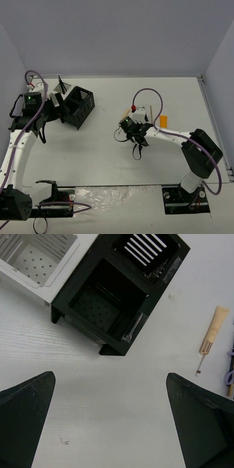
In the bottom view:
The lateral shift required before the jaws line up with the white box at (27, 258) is 138 mm left.
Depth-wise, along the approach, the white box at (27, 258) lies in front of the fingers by 223 mm.
